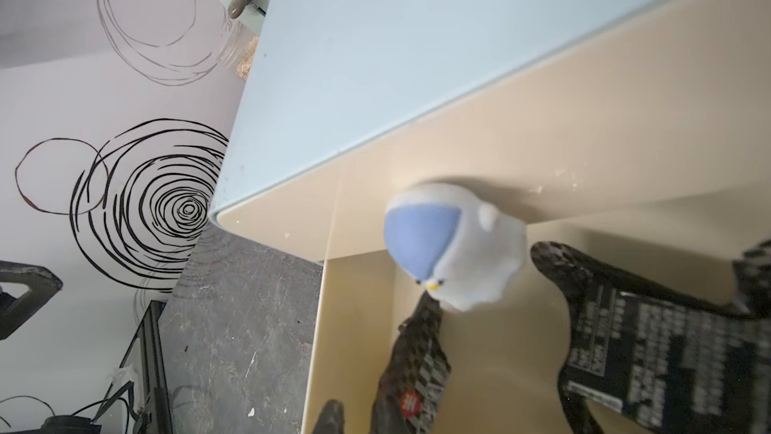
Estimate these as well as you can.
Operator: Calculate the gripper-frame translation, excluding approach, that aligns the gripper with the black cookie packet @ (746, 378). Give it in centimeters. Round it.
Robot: In the plane perpendicular to the gripper's axis, the tool must move to align with the black cookie packet @ (746, 378) by 9 centimetres to the right and 2 centimetres up.
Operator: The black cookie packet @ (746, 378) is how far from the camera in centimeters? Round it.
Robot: In camera coordinates, the black cookie packet @ (746, 378) has a depth of 8 centimetres.
